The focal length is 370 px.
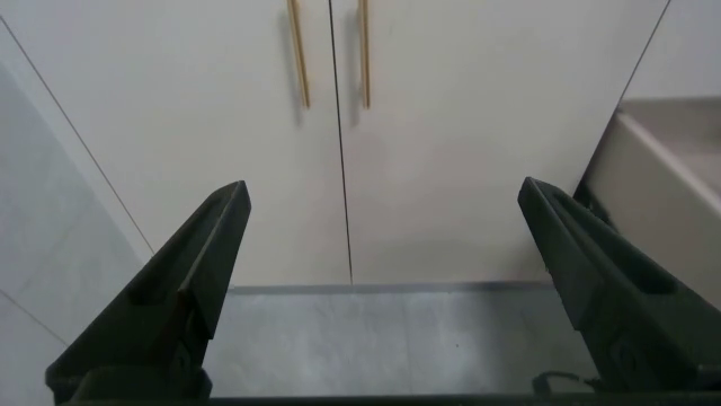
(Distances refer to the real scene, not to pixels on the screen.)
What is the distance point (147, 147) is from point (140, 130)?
0.100ft

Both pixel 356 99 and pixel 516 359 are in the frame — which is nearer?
pixel 356 99

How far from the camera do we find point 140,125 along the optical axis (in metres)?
0.54

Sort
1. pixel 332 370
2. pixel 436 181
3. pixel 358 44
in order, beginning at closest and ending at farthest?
pixel 358 44 < pixel 436 181 < pixel 332 370

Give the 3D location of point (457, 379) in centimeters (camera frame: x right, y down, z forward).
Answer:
(21.6, 37.8, 80.4)

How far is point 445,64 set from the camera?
1.608ft

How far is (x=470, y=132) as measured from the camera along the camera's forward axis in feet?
1.86

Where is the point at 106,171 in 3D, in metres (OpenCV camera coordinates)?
(-0.416, -0.058, 0.599)

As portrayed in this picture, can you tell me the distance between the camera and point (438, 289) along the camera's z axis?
96.2 cm

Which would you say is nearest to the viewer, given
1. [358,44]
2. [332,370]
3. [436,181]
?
[358,44]

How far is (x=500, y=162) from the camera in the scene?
1.994ft

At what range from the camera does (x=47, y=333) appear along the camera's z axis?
53.5cm

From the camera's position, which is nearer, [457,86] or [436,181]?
[457,86]

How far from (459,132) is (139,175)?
52.4 centimetres

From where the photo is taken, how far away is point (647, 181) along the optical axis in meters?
0.51

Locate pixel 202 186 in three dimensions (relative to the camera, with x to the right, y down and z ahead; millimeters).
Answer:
(-270, -36, 630)

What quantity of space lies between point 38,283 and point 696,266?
2.862 ft

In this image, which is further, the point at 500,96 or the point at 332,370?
the point at 332,370

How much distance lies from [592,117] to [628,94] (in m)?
0.05

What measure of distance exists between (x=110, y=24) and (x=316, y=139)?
292 millimetres

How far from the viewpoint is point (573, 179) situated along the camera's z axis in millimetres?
635

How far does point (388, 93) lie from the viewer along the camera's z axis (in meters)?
0.52

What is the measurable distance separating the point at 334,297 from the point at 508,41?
72.1 cm
